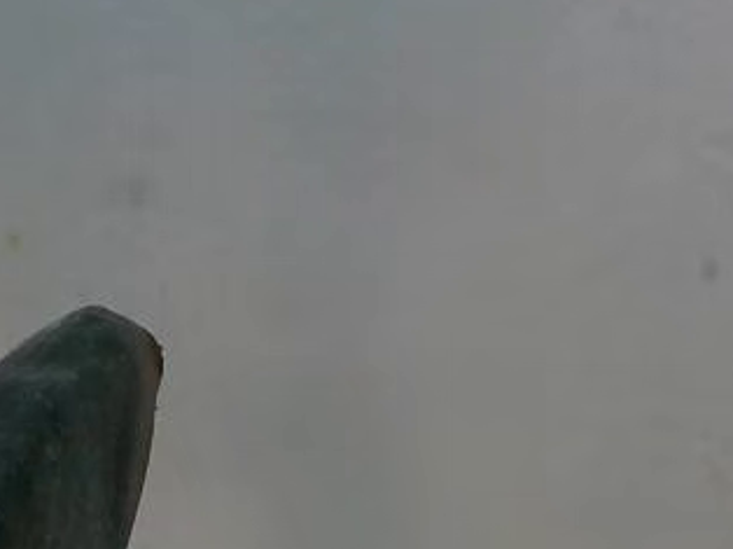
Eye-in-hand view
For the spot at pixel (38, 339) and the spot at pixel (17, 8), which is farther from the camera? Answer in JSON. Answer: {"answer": "spot at pixel (17, 8)"}
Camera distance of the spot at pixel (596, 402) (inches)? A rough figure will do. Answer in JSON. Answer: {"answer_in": 22}
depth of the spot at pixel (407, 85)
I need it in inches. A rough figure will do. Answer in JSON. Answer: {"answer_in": 18}
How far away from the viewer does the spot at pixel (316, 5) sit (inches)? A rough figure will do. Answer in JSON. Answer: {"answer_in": 17}
